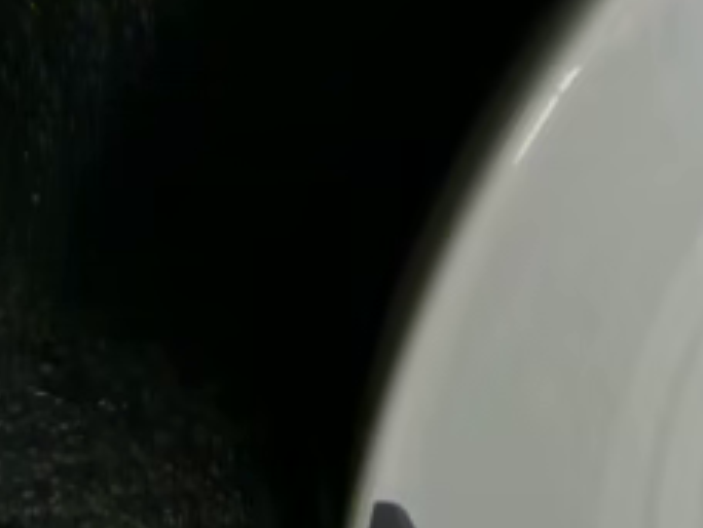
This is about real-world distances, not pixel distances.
spatial distance pixel (550, 297) to pixel (208, 390): 34 mm
pixel (57, 183) depth: 85 mm
range pixel (565, 372) to pixel (602, 344): 5 mm
estimated 3D distance, pixel (57, 183) to pixel (534, 168): 43 mm
